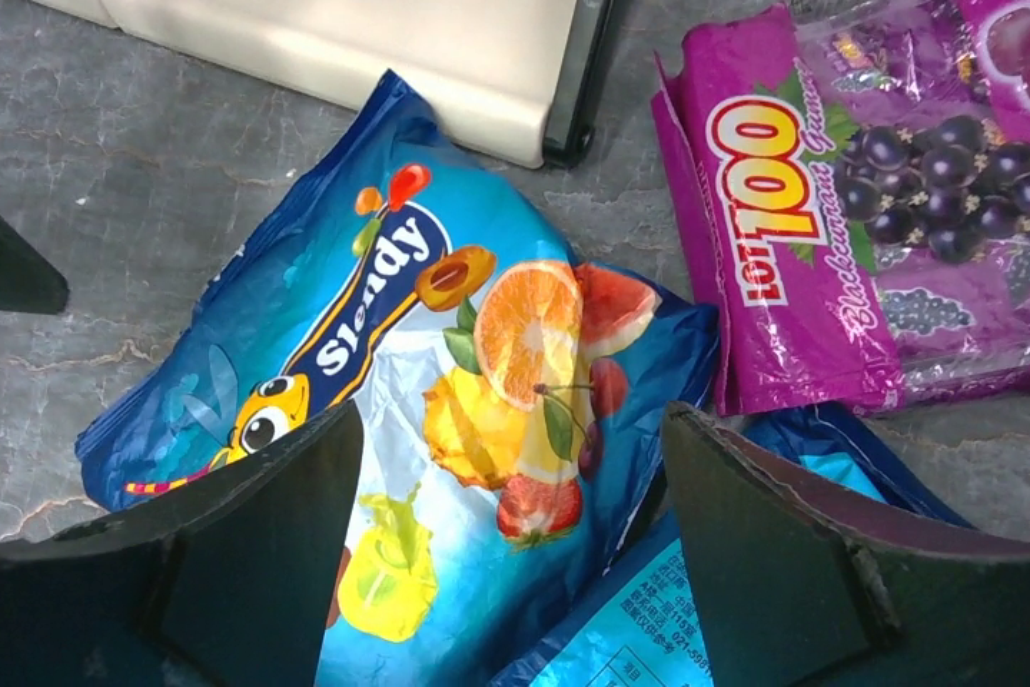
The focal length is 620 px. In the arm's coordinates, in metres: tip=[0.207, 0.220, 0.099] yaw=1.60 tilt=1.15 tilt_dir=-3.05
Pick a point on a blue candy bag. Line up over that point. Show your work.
Blue candy bag: pixel (404, 299)
Where the gripper would land: (530, 434)
Offset right in the picture ≈ -0.042 m
Offset up in the picture ≈ 0.044 m
Picture right, in the arm's axes = (cos(yaw), sin(yaw)) = (cos(1.60), sin(1.60)) = (-0.029, 1.000)
Picture up, in the arm's axes = (-sin(yaw), cos(yaw)) = (-1.000, -0.029)
Move = offset right × picture right + offset up × picture up = -0.042 × (-0.029, 1.000) + 0.044 × (-1.000, -0.029) = (-0.043, -0.043) m
Goal = tip + move = (0.207, 0.220) + (-0.043, -0.043) = (0.164, 0.177) m
Length of the move = √((-0.043)² + (-0.043)²) = 0.061 m
Lined up already (within 0.02 m)? 0.061 ≥ 0.02, so no
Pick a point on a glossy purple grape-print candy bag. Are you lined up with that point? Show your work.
Glossy purple grape-print candy bag: pixel (891, 136)
Where the gripper would land: (530, 434)
Offset right in the picture ≈ 0.118 m
Offset up in the picture ≈ 0.093 m
Picture right, in the arm's axes = (cos(yaw), sin(yaw)) = (cos(1.60), sin(1.60)) = (-0.029, 1.000)
Picture up, in the arm's axes = (-sin(yaw), cos(yaw)) = (-1.000, -0.029)
Move = offset right × picture right + offset up × picture up = 0.118 × (-0.029, 1.000) + 0.093 × (-1.000, -0.029) = (-0.096, 0.115) m
Goal = tip + move = (0.207, 0.220) + (-0.096, 0.115) = (0.111, 0.335) m
Length of the move = √((-0.096)² + 0.115²) = 0.150 m
Lined up (within 0.02 m)? 0.150 ≥ 0.02, so no
